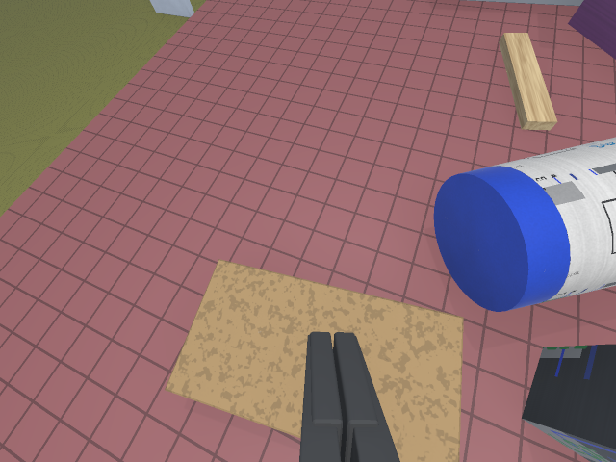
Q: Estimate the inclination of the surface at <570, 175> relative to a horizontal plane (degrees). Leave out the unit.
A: 13
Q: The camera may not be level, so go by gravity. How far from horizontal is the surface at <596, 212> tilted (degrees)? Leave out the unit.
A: 16
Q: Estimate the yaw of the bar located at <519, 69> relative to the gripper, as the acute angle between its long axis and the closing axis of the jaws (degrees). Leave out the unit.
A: 83
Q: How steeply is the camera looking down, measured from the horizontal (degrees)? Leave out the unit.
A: 64
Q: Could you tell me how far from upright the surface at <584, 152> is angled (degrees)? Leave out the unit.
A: 54
